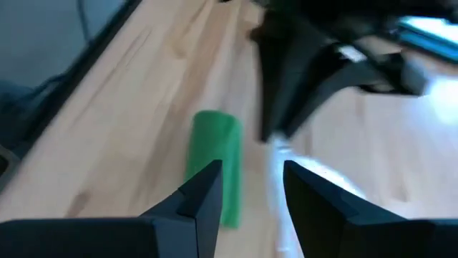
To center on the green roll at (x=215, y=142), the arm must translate left.
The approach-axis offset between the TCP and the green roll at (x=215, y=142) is 3.8 inches.
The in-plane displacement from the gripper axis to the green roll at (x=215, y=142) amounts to 1.0 inches to the left and 1.2 inches down.
